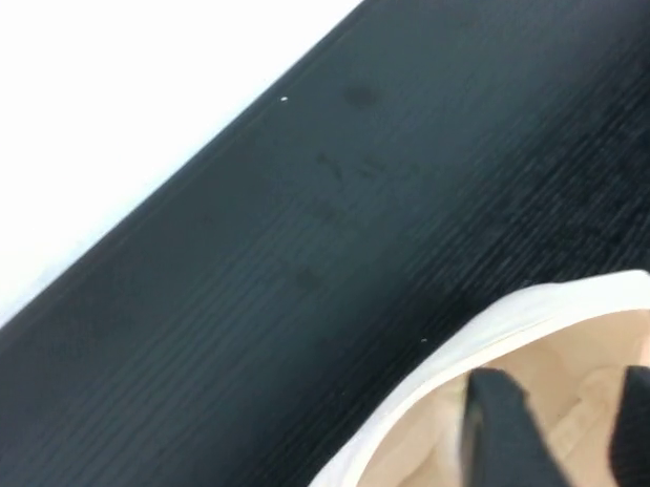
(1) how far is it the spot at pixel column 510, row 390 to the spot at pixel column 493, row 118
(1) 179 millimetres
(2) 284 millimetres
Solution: 2
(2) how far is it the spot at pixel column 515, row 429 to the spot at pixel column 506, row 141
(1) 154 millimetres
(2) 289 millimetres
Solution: 2
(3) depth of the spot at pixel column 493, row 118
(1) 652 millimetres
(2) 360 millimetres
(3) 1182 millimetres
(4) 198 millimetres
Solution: 2
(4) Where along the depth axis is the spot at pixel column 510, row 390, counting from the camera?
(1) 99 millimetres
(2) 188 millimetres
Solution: 1
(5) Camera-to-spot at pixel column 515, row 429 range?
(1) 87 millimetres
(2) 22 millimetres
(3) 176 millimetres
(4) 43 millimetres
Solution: 1
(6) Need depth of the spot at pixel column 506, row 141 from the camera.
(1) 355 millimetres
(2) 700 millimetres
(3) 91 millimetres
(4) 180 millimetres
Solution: 1
